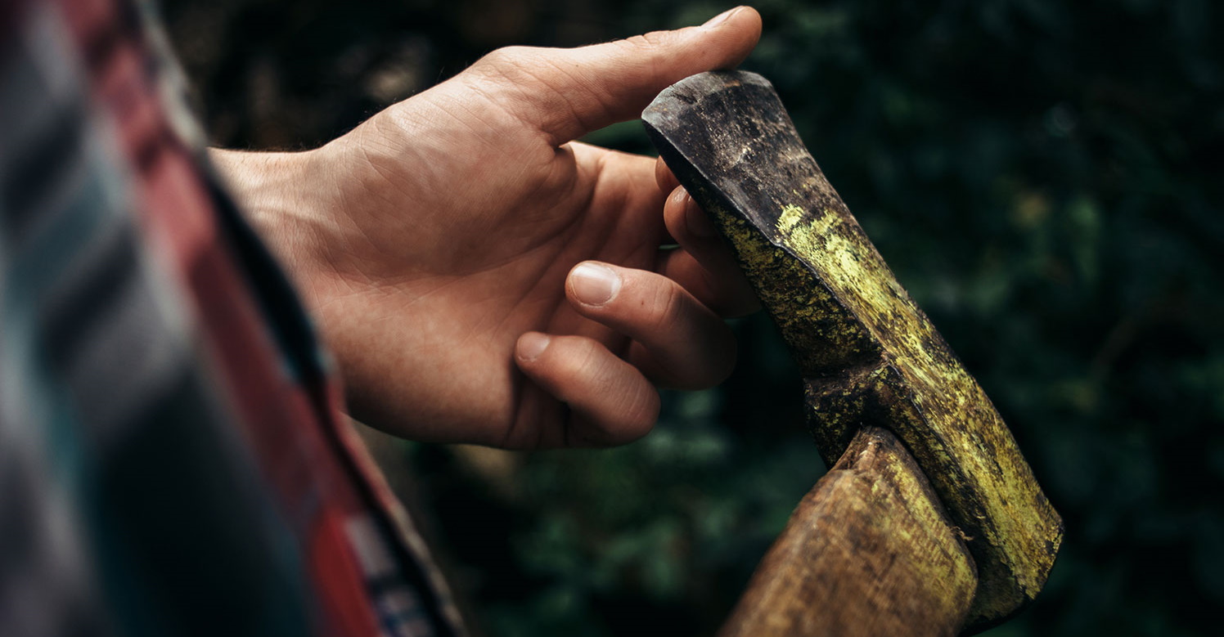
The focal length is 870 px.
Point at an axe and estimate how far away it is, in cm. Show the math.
Location: (863, 399)
Edge pixels: (716, 76), (956, 634)
Size in pixels = √((956 - 716)² + (634 - 76)²) = 607 px
Actual size ≈ 14.5 cm
Depth = focal length · actual size / size in pixels = 870 · 14.5 / 607 = 20.8 cm
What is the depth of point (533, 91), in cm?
26.2
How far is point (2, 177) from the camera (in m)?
0.109
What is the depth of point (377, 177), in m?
0.267
